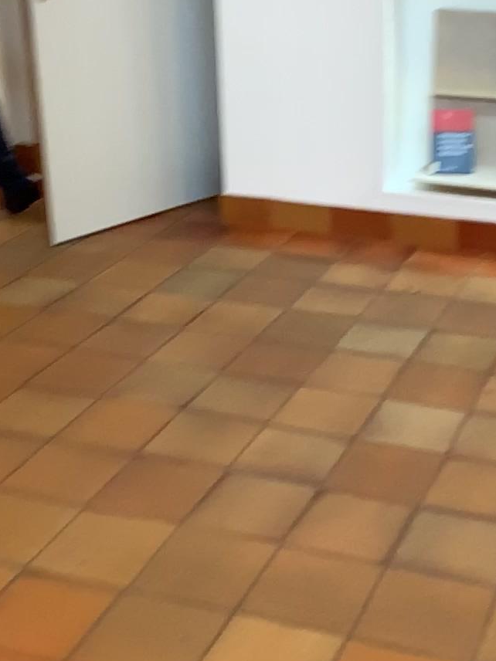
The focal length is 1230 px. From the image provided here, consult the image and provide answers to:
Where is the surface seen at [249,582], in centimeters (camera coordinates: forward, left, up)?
(265, 0, -53)

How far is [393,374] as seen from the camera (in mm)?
3524

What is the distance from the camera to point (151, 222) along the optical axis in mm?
4764

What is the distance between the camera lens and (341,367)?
3568 millimetres

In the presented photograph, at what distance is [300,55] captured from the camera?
14.8 feet

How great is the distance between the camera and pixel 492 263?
4.24m

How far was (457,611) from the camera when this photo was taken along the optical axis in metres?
2.52

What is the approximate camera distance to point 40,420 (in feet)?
10.9

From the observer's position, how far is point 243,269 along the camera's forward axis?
428cm

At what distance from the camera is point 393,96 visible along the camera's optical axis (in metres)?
4.74

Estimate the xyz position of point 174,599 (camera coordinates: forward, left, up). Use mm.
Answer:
(2605, 150, -552)

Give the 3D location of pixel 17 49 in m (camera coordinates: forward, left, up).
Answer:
(4.79, 0.89, 1.09)
